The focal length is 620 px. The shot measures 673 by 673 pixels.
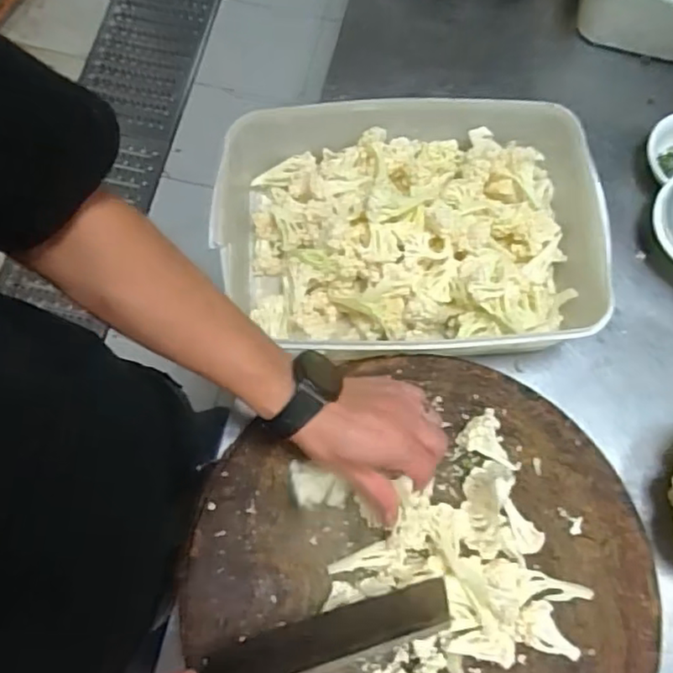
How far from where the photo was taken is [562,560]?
560 mm

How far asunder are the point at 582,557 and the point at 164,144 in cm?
145.4

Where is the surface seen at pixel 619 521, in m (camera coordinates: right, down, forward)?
(0.262, 0.171, 0.573)

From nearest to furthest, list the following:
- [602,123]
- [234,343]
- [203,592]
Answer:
[234,343] → [203,592] → [602,123]

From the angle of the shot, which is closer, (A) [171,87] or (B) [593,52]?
(B) [593,52]

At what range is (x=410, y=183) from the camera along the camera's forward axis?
2.289ft

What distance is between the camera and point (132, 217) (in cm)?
42.4

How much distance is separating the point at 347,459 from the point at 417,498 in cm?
9.5

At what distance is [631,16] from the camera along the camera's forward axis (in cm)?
76.6

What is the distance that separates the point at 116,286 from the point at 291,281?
11.01 inches

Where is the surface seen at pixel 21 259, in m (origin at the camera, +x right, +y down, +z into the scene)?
(-0.208, -0.051, 0.409)

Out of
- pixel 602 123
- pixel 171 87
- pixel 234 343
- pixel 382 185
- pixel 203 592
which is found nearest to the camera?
pixel 234 343

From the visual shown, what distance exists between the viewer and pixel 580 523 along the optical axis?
57.0cm

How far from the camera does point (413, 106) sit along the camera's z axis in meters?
0.68

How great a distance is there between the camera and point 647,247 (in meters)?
0.75

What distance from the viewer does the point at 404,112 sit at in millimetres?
684

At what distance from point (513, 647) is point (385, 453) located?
20.5 cm

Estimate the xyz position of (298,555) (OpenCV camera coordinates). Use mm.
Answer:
(-34, 197, 555)

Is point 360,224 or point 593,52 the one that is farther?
point 593,52

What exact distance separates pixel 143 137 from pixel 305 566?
4.545 ft

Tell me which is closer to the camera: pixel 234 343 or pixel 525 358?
pixel 234 343

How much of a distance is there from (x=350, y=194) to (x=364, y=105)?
3.72 inches

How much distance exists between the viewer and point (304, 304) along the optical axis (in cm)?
67.4
